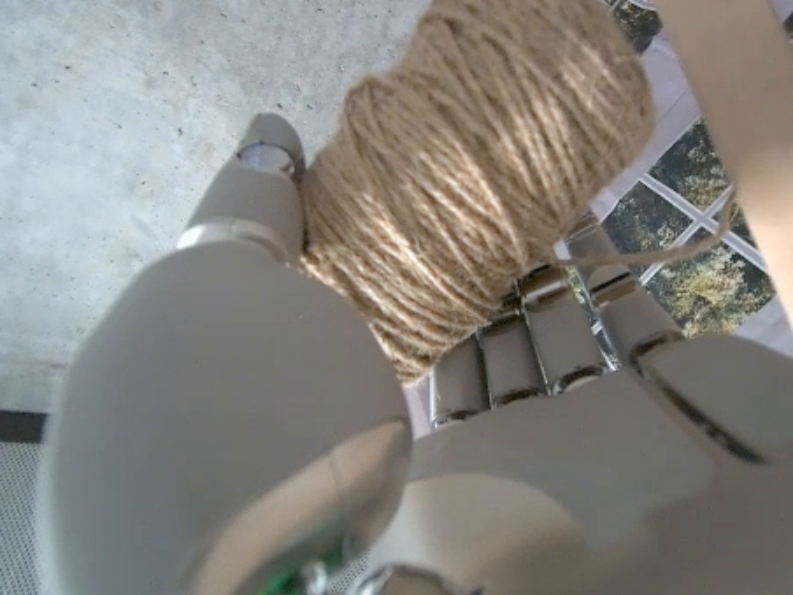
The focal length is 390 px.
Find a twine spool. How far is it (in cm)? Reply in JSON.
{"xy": [485, 137], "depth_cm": 8.4}
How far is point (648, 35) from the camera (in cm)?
62.7
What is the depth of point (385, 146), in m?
0.088
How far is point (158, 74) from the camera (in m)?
0.699
